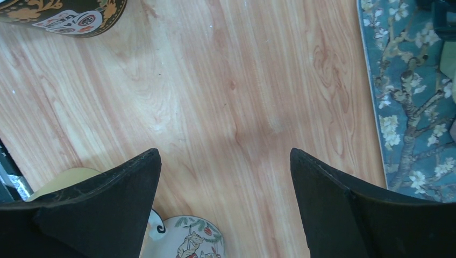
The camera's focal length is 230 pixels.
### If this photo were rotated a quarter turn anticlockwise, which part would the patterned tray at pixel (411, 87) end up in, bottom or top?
Top.

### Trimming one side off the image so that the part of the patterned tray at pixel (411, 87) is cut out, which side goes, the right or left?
Right.

